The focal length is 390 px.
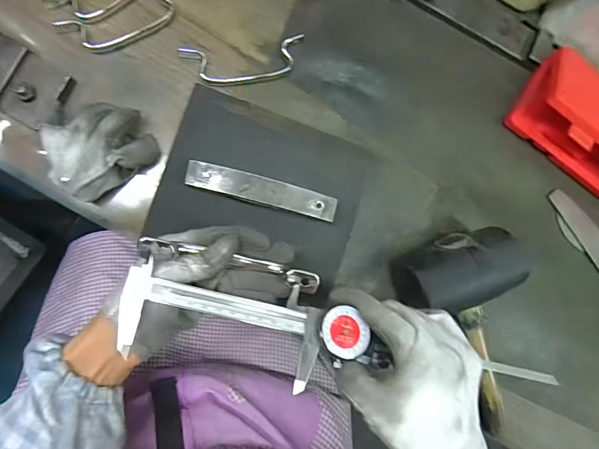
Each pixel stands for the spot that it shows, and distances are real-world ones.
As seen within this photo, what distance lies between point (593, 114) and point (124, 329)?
0.492 m

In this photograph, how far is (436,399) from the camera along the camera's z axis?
0.245 metres

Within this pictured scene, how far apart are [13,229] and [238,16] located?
0.479m

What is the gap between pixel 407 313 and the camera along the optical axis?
0.289 m

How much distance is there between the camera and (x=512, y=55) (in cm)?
47.9

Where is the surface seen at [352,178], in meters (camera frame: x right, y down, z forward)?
(0.057, -0.051, 0.440)

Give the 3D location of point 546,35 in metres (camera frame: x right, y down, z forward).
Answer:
(0.280, -0.216, 0.478)

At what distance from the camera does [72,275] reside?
1.639 feet

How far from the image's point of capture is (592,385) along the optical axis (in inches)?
20.53

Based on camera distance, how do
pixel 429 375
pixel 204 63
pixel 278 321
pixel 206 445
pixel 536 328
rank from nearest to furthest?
pixel 429 375 → pixel 278 321 → pixel 206 445 → pixel 204 63 → pixel 536 328

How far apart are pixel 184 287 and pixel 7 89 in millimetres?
260

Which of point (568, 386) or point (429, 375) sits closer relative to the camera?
point (429, 375)

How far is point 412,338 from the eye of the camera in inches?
10.38

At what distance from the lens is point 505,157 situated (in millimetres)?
482

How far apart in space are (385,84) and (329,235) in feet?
0.590

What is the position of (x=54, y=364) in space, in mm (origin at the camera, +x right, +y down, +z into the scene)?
(-169, 97, 255)

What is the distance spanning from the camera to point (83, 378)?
0.871 ft

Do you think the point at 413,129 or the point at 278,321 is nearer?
the point at 278,321

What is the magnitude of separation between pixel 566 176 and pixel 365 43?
0.940 feet

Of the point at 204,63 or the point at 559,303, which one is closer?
the point at 204,63

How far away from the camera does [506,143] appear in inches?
18.94

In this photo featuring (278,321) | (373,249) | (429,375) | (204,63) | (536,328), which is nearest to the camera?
(429,375)

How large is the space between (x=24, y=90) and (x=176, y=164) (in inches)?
5.86
